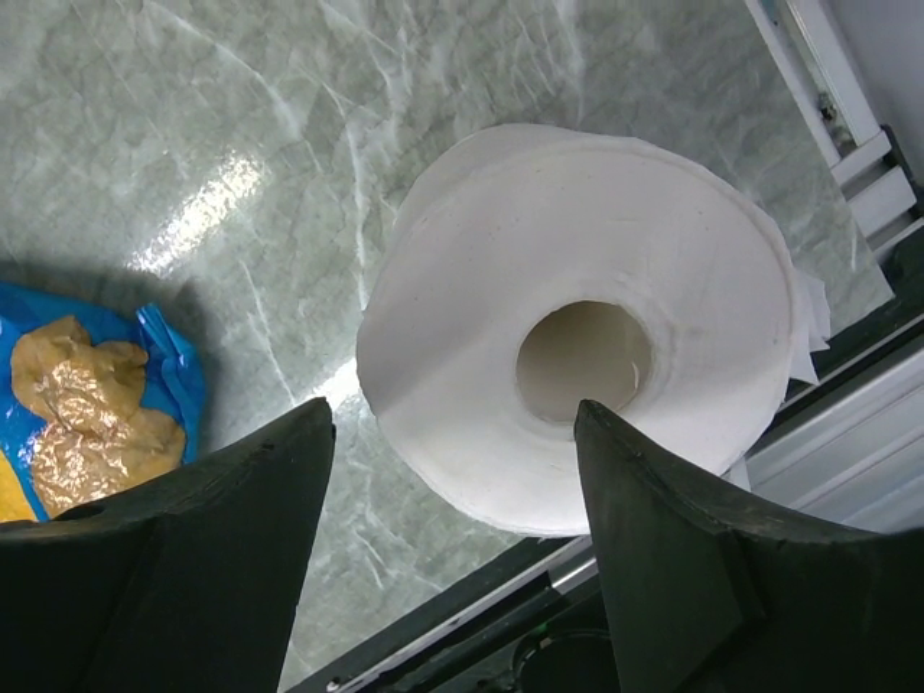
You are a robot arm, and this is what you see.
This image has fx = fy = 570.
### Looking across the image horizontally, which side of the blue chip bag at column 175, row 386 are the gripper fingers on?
right

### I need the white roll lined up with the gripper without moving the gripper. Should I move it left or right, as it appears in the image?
left

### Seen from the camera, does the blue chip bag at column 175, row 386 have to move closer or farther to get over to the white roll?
closer

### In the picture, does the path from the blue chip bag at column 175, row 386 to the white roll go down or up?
up

